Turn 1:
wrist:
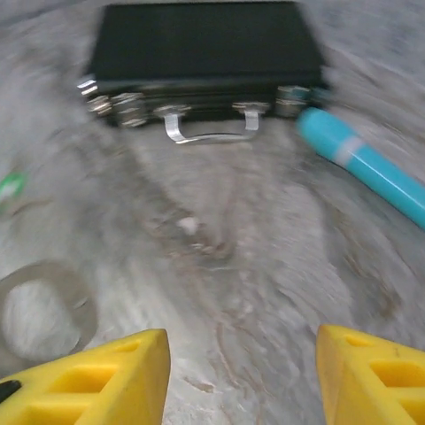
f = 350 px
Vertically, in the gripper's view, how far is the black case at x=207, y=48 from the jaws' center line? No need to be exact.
75 millimetres up
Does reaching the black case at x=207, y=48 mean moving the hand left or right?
left
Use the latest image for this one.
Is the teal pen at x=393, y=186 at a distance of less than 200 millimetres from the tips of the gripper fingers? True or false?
false
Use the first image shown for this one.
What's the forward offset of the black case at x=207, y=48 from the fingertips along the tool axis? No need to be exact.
about 406 millimetres
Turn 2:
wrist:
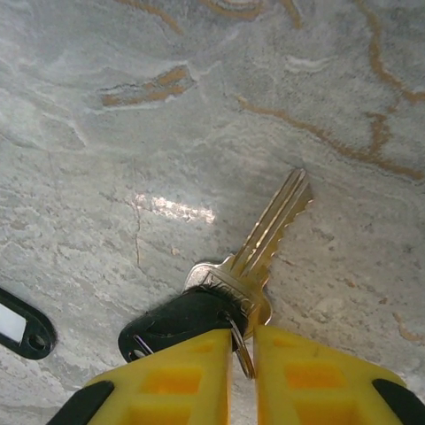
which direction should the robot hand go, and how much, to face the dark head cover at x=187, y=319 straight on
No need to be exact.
16 millimetres left, 3 millimetres up
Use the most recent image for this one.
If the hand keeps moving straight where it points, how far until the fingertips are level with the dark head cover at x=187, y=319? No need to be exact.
about 6 millimetres
